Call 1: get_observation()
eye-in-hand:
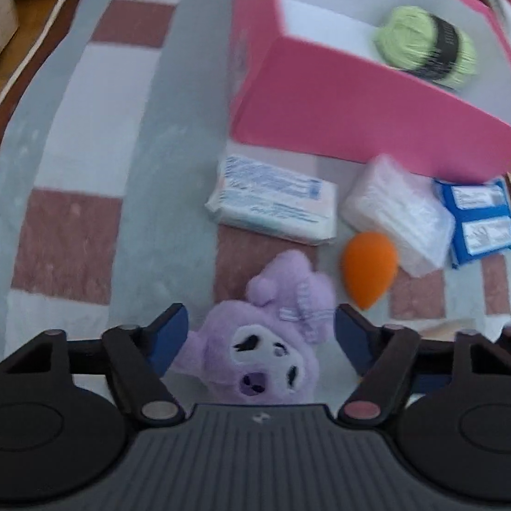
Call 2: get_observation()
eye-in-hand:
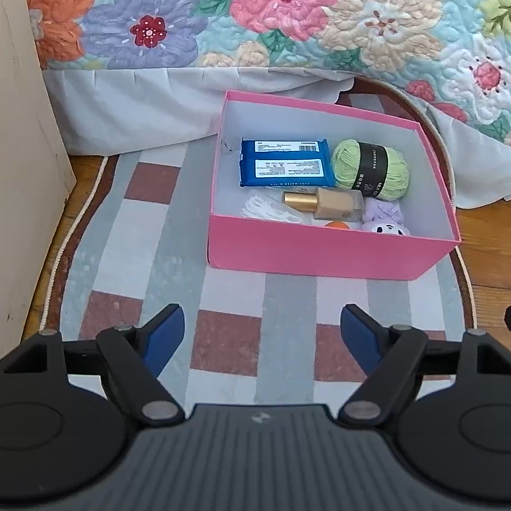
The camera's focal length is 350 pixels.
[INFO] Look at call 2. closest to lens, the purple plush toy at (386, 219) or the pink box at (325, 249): the pink box
